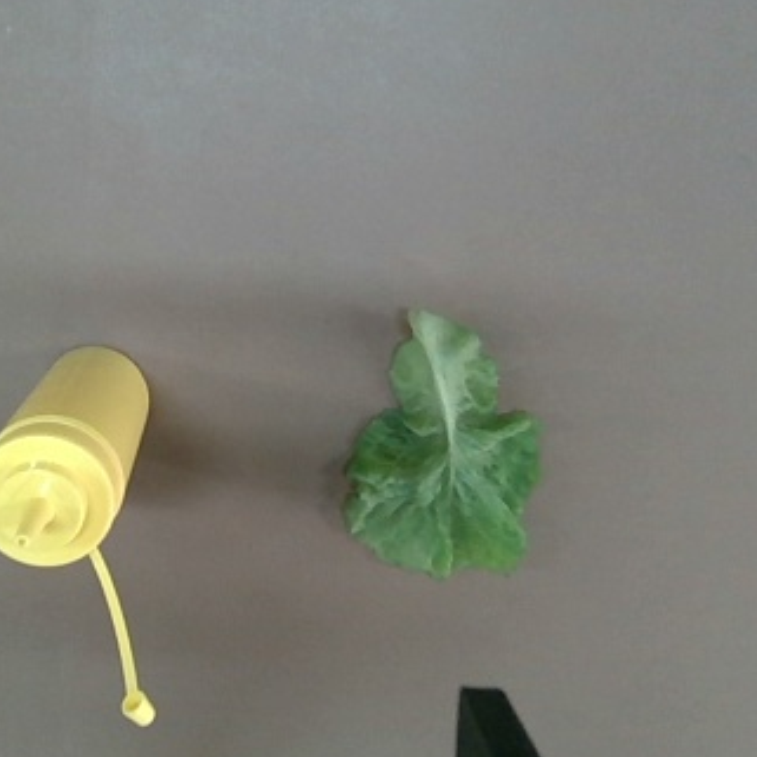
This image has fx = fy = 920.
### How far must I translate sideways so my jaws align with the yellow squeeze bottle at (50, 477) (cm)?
left 7.3 cm

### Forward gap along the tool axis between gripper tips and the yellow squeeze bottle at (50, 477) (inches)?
8.5 in

